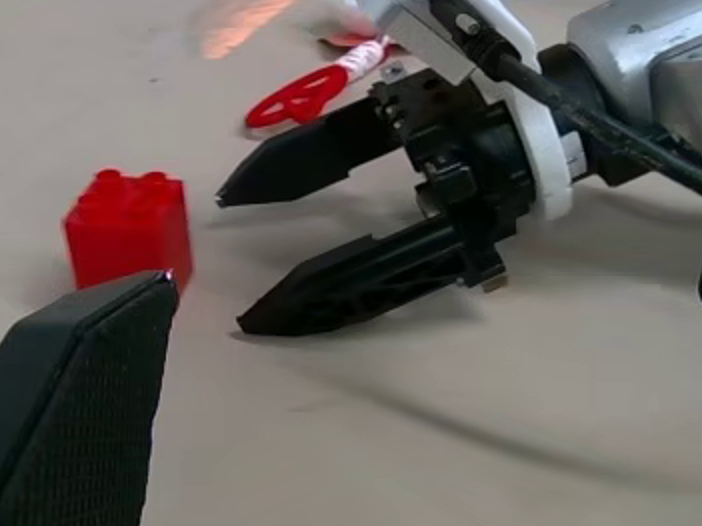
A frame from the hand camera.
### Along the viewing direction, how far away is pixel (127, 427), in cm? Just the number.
8.4

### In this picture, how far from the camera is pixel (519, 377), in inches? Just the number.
9.3

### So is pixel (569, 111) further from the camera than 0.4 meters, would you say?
no

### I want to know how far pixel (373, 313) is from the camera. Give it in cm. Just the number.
25.0

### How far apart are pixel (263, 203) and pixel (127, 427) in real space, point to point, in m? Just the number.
0.219

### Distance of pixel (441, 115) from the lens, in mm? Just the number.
252

